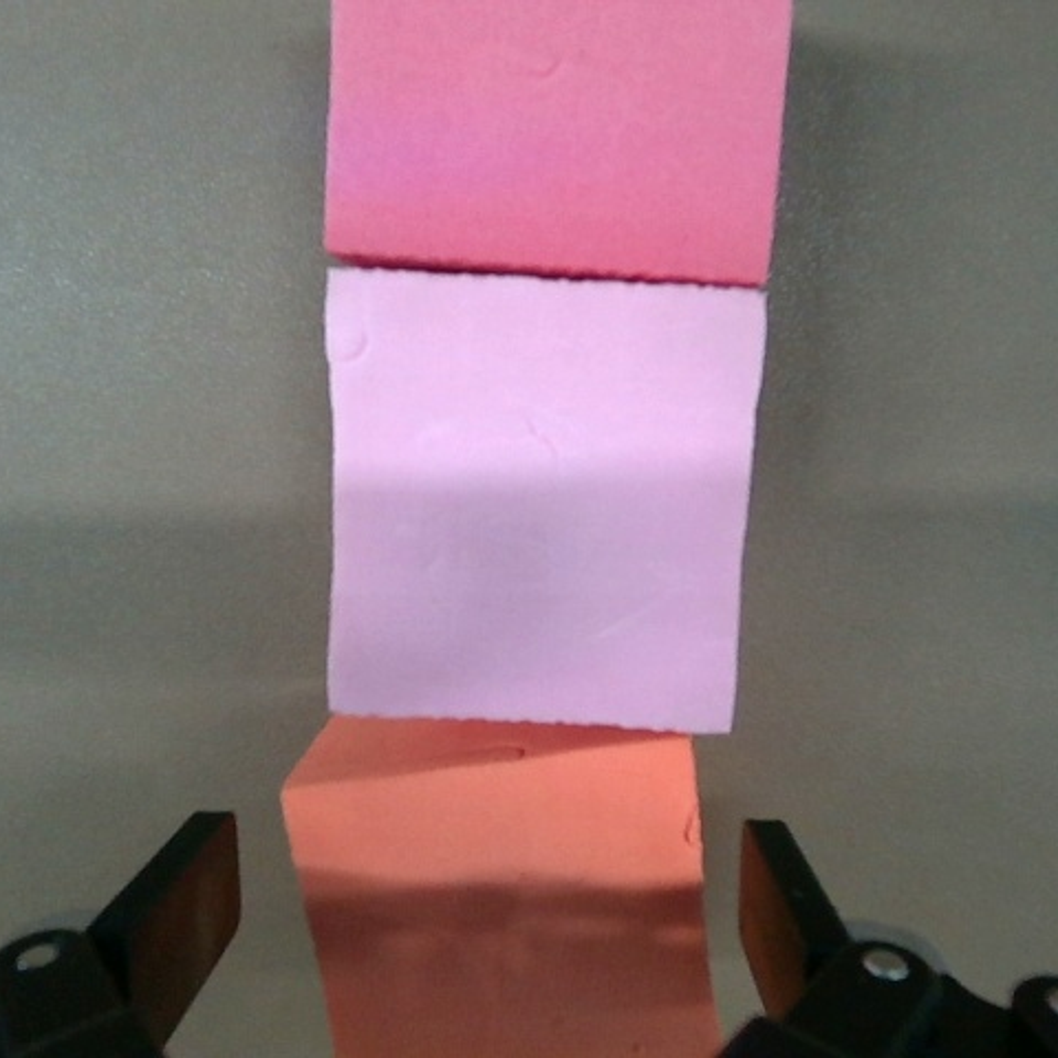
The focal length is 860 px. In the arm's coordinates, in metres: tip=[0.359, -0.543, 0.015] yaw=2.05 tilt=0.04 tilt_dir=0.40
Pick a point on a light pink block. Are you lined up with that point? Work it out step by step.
Light pink block: at (534, 503)
Spot straight below the gripper: (491, 861)
Gap right in the image ≈ 0.011 m
Gap up in the image ≈ 0.072 m
Image right, in the arm's axes = (cos(yaw), sin(yaw)) = (cos(2.05), sin(2.05)) = (-0.461, 0.887)
Image up, in the arm's axes = (-sin(yaw), cos(yaw)) = (-0.887, -0.461)
Move = gap right * image right + gap up * image up = 0.011 * (-0.461, 0.887) + 0.072 * (-0.887, -0.461) = (-0.069, -0.023) m
New position = tip + move = (0.359, -0.543) + (-0.069, -0.023) = (0.290, -0.566) m
Distance to move = sqrt((-0.069)^2 + (-0.023)^2) = 0.073 m
Lined up (within 0.02 m)? 0.073 >= 0.02, so no
